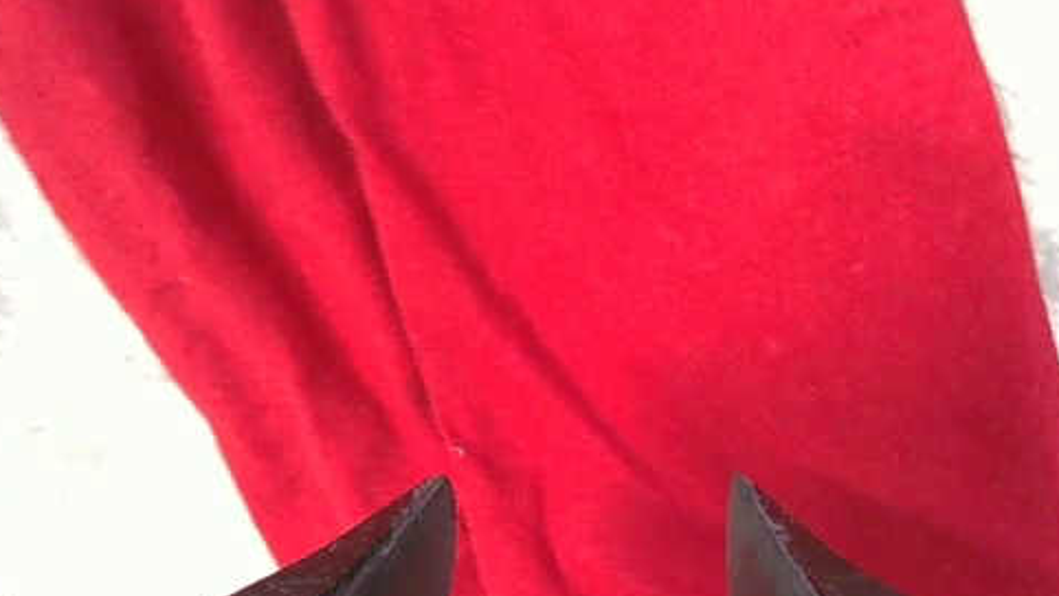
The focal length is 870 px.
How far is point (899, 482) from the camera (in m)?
0.191
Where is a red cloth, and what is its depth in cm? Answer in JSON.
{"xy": [583, 196], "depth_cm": 18.7}
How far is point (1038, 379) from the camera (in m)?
0.181
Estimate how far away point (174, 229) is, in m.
0.194
